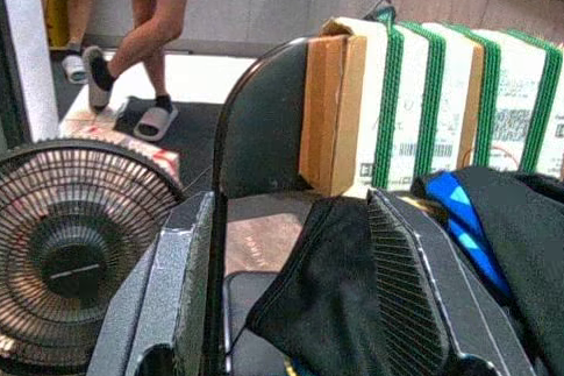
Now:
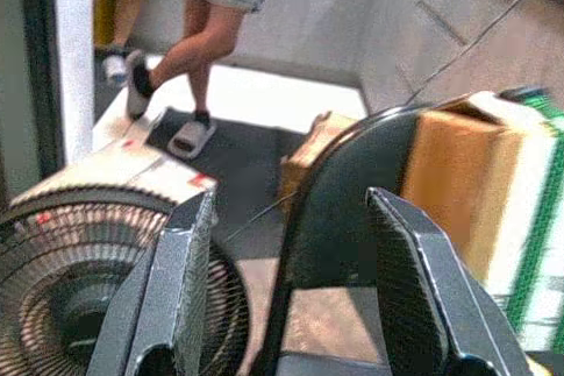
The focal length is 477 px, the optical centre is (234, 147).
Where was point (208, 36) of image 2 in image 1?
[157, 22]
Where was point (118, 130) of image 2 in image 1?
[84, 122]
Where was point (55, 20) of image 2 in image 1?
[6, 16]
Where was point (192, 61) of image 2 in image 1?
[145, 47]
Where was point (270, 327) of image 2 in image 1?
[212, 236]
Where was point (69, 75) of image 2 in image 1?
[26, 68]
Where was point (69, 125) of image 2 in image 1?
[32, 115]
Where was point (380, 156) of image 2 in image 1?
[284, 80]
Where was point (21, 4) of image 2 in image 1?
out of view
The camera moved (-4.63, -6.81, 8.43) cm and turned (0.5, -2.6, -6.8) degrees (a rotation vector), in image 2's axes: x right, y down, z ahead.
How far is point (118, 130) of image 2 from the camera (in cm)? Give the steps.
Same point in image 1: (84, 122)
Lens distortion: small
Corrected for the turn = (84, 122) rotated by (-0.5, 2.6, 6.8) degrees = (111, 110)
Shift in y = 110 - 130 = -20 px
Pixels from centre = 110 - 147 = -37 px
Depth = (focal length · move down - pixels from centre · move ahead) / shift = (477 · (-6.81) - (-37) · 8.43) / (-20) = (-3248.37 - (-311.91)) / (-20) = -2936.46 / (-20) = 146.8 cm
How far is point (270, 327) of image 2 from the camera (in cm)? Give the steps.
Same point in image 1: (212, 236)
Lens distortion: small
Corrected for the turn = (212, 236) rotated by (-0.5, 2.6, 6.8) degrees = (223, 238)
Shift in y = 238 - 327 = -89 px
Pixels from centre = 238 - 147 = 91 px
Depth = (focal length · move down - pixels from centre · move ahead) / shift = (477 · (-6.81) - 91 · 8.43) / (-89) = (-3248.37 - 767.13) / (-89) = -4015.5 / (-89) = 45.1 cm
